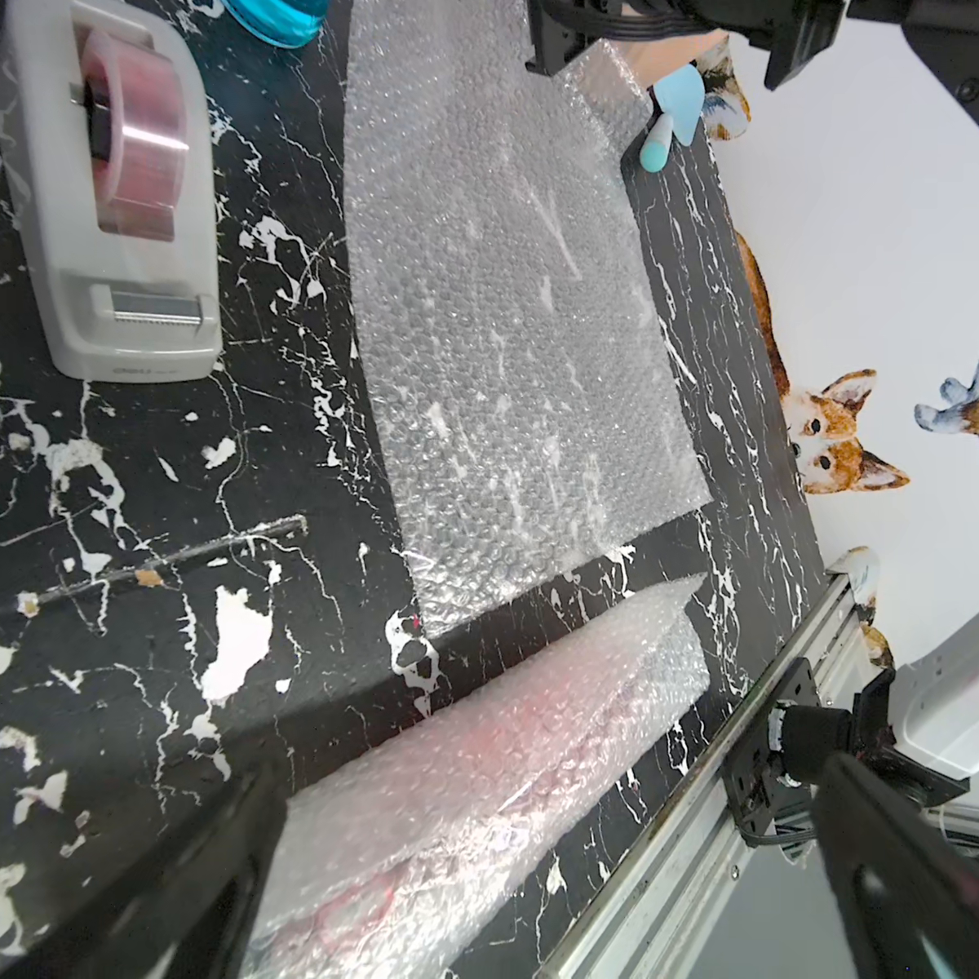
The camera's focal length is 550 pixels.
> In gripper terms, how much left/right and up/down until the tool tip points at the flat bubble wrap sheet @ (509, 322)?
[a] 2.9 centimeters to the right / 0.9 centimeters up
[b] 2.9 centimeters to the left / 0.9 centimeters up
[b] 2.9 centimeters to the left / 0.9 centimeters up
> the 3d offset from hand to the grey tape dispenser @ (112, 196) in hand frame
[a] 14.7 centimeters to the left / 8.4 centimeters up / 14.1 centimeters forward
[b] 14.7 centimeters to the right / 8.4 centimeters up / 14.1 centimeters forward
[c] 14.7 centimeters to the right / 8.4 centimeters down / 14.1 centimeters forward
[d] 14.7 centimeters to the left / 8.4 centimeters down / 14.1 centimeters forward
[a] 14.7 centimeters to the left / 8.4 centimeters up / 14.1 centimeters forward
> Going 45 centimeters along the direction the fingers point: short of the flat bubble wrap sheet @ (509, 322) still?
[a] Yes
[b] No
[b] No
